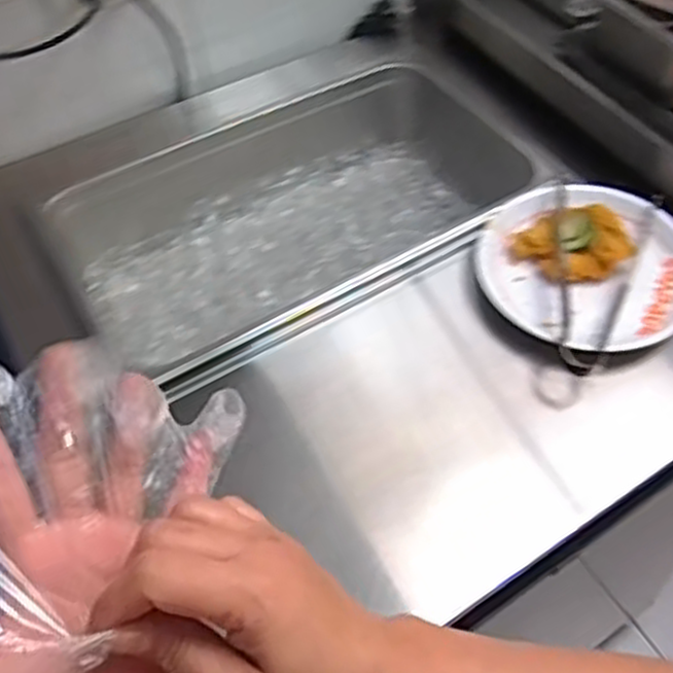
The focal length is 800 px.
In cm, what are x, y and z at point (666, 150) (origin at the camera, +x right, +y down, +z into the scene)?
(35.5, -20.0, 81.2)

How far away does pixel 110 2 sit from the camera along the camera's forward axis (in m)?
0.86

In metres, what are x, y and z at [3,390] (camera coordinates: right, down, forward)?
(-0.132, 0.020, 0.337)

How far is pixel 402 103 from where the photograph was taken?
104.4 centimetres

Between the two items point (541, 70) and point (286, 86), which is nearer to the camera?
point (541, 70)

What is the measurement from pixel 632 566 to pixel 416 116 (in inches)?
33.59

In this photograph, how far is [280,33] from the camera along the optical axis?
1.04 metres

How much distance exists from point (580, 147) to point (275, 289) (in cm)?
41.7

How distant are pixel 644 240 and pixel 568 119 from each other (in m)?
0.22

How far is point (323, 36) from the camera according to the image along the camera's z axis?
1.07 m

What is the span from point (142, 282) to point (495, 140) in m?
0.46

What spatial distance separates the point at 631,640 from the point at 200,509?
1.22 meters

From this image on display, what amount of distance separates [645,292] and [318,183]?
1.508ft

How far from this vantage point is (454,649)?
13.71 inches

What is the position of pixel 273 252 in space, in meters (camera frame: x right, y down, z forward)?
(-0.073, -0.103, 0.962)

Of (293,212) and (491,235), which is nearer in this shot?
(491,235)

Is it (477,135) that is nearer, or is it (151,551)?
(151,551)

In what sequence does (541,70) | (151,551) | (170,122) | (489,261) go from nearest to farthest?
(151,551) → (489,261) → (541,70) → (170,122)

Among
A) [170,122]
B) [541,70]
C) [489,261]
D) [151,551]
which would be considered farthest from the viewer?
[170,122]

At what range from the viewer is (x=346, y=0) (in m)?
1.04

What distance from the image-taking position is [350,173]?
3.457 ft

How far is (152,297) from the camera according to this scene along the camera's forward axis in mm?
955

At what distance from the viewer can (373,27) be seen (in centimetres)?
108.1
